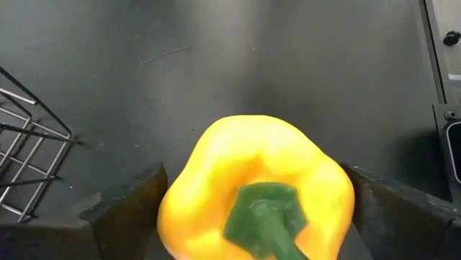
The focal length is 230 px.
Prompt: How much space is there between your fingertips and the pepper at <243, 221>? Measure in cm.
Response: 3.2 cm

